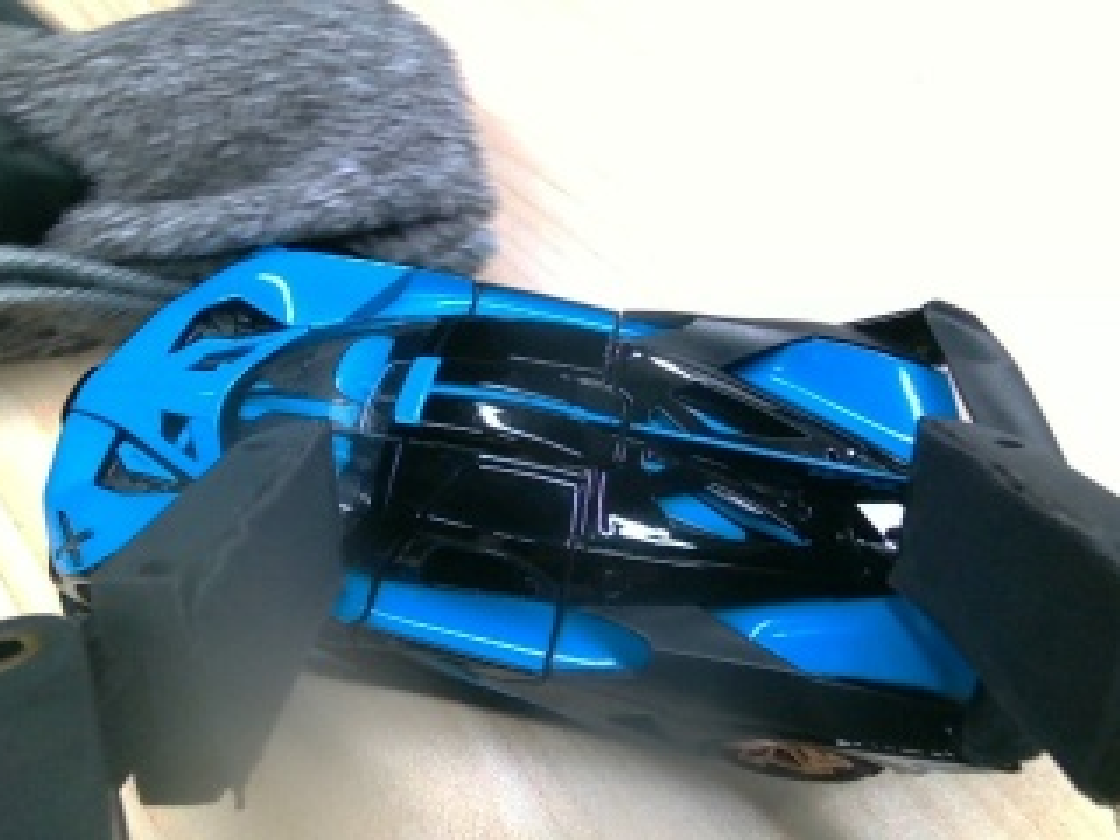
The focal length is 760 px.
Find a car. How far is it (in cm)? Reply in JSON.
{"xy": [621, 474], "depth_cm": 10.0}
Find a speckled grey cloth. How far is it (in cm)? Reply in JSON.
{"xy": [260, 124], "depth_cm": 13.5}
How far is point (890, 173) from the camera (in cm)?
18.8
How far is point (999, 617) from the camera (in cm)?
7.1
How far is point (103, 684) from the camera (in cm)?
6.1
